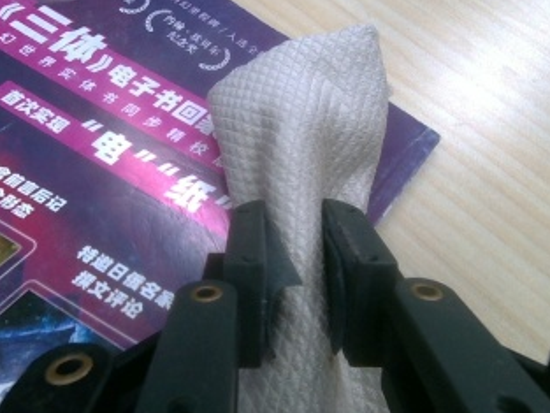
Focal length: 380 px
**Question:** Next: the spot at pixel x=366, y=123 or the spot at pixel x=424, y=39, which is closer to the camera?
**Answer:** The spot at pixel x=366, y=123 is in front.

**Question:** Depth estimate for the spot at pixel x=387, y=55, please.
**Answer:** 0.168 m or so.

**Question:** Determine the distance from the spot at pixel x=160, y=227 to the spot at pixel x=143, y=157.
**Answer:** Estimated: 0.026 m.

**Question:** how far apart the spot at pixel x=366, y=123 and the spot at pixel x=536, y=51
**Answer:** My estimate is 0.136 m.

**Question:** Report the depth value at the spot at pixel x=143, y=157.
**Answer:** It's 0.121 m away.

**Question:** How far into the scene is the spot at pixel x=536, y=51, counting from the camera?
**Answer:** Its depth is about 0.183 m.

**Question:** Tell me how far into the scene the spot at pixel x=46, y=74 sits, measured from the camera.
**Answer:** 0.130 m from the camera.

